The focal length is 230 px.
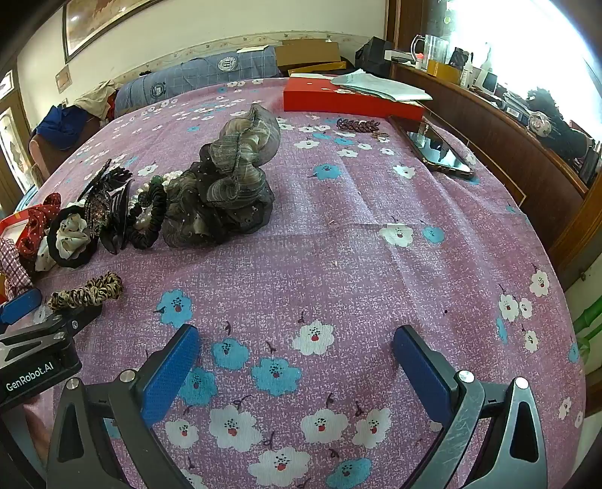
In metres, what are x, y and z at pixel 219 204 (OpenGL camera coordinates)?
(-0.042, 0.030, -0.119)

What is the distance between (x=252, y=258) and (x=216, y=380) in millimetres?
76

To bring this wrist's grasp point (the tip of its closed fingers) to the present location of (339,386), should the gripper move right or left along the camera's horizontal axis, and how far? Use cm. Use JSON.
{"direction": "right", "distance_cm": 1.9}

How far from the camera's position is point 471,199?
180 mm

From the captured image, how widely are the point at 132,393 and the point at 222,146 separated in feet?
0.41

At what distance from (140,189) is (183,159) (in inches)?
2.59

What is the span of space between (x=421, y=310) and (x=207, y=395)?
4.93 inches

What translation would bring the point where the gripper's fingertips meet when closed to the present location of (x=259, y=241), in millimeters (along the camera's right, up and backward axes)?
(-26, 48, -21)

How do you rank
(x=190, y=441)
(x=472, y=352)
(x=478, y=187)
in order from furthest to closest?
(x=478, y=187) → (x=472, y=352) → (x=190, y=441)

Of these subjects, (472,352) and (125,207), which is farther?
(125,207)

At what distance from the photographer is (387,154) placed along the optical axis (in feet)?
0.74

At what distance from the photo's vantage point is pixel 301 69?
90.3 centimetres

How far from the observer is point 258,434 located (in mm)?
83

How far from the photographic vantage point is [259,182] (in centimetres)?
12.5

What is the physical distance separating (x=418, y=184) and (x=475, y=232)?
71 millimetres

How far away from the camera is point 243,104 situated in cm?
35.4

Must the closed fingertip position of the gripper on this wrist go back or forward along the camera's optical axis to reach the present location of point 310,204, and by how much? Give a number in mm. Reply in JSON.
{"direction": "forward", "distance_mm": 42}

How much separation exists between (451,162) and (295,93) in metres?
0.24

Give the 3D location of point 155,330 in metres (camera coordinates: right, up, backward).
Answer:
(-0.082, -0.041, -0.111)

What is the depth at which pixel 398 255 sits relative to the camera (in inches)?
5.64

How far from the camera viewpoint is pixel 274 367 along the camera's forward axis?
103 millimetres

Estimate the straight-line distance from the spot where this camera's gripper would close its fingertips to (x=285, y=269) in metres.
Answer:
0.03

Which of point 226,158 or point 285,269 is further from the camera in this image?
point 285,269

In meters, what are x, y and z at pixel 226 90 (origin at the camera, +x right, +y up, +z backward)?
(-0.177, 0.422, -0.443)

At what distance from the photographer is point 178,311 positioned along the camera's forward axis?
11.9cm

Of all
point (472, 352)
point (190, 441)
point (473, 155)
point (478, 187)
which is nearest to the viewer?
point (190, 441)

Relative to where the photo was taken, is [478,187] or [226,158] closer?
[226,158]
